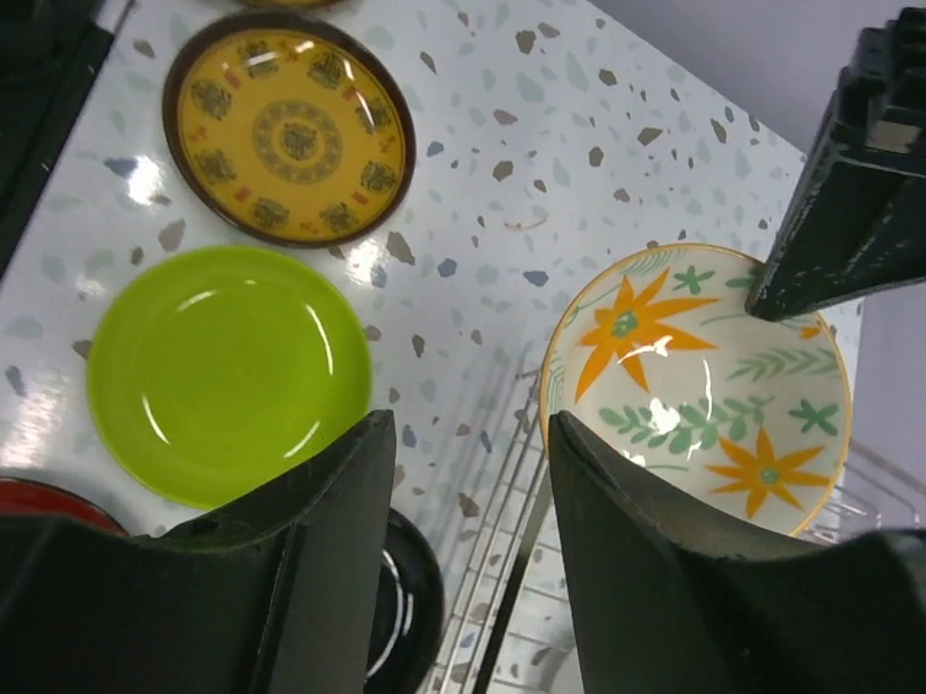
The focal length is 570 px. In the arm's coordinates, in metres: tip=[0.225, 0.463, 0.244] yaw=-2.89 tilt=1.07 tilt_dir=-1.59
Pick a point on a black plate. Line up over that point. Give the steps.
Black plate: pixel (410, 599)
Going straight down, the gripper lands at: (309, 428)
Gap right in the image ≈ 0.066 m
Gap up in the image ≈ -0.107 m
Image right, in the arm's axes = (cos(yaw), sin(yaw)) = (cos(-2.89), sin(-2.89)) = (-0.969, -0.249)
Image up, in the arm's axes = (-sin(yaw), cos(yaw)) = (0.249, -0.969)
Move = gap right * image right + gap up * image up = 0.066 * (-0.969, -0.249) + (-0.107) * (0.249, -0.969) = (-0.091, 0.087) m
Goal = tip + move = (0.225, 0.463) + (-0.091, 0.087) = (0.134, 0.550) m
Distance to move = sqrt((-0.091)^2 + 0.087^2) = 0.126 m
Lined up to begin with (within 0.02 m)? 0.126 >= 0.02, so no
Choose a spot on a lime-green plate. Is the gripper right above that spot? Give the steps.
Lime-green plate: pixel (229, 369)
Going straight down, the gripper lands at: (309, 428)
Gap right in the image ≈ -0.048 m
Gap up in the image ≈ 0.034 m
Image right, in the arm's axes = (cos(yaw), sin(yaw)) = (cos(-2.89), sin(-2.89)) = (-0.969, -0.249)
Image up, in the arm's axes = (-sin(yaw), cos(yaw)) = (0.249, -0.969)
Move = gap right * image right + gap up * image up = -0.048 * (-0.969, -0.249) + 0.034 * (0.249, -0.969) = (0.055, -0.021) m
Goal = tip + move = (0.225, 0.463) + (0.055, -0.021) = (0.280, 0.442) m
Distance to move = sqrt(0.055^2 + (-0.021)^2) = 0.059 m
Lined up (within 0.02 m)? 0.059 >= 0.02, so no
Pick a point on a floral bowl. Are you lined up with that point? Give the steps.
Floral bowl: pixel (718, 398)
Going straight down, the gripper lands at: (309, 428)
Gap right in the image ≈ 0.135 m
Gap up in the image ≈ 0.013 m
Image right, in the arm's axes = (cos(yaw), sin(yaw)) = (cos(-2.89), sin(-2.89)) = (-0.969, -0.249)
Image up, in the arm's axes = (-sin(yaw), cos(yaw)) = (0.249, -0.969)
Move = gap right * image right + gap up * image up = 0.135 * (-0.969, -0.249) + 0.013 * (0.249, -0.969) = (-0.128, -0.046) m
Goal = tip + move = (0.225, 0.463) + (-0.128, -0.046) = (0.097, 0.417) m
Distance to move = sqrt((-0.128)^2 + (-0.046)^2) = 0.136 m
Lined up (within 0.02 m)? 0.136 >= 0.02, so no
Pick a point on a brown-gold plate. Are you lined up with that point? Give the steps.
Brown-gold plate: pixel (291, 130)
Going straight down, the gripper lands at: (309, 428)
Gap right in the image ≈ -0.020 m
Gap up in the image ≈ 0.188 m
Image right, in the arm's axes = (cos(yaw), sin(yaw)) = (cos(-2.89), sin(-2.89)) = (-0.969, -0.249)
Image up, in the arm's axes = (-sin(yaw), cos(yaw)) = (0.249, -0.969)
Move = gap right * image right + gap up * image up = -0.020 * (-0.969, -0.249) + 0.188 * (0.249, -0.969) = (0.066, -0.177) m
Goal = tip + move = (0.225, 0.463) + (0.066, -0.177) = (0.291, 0.286) m
Distance to move = sqrt(0.066^2 + (-0.177)^2) = 0.189 m
Lined up (within 0.02 m)? 0.189 >= 0.02, so no
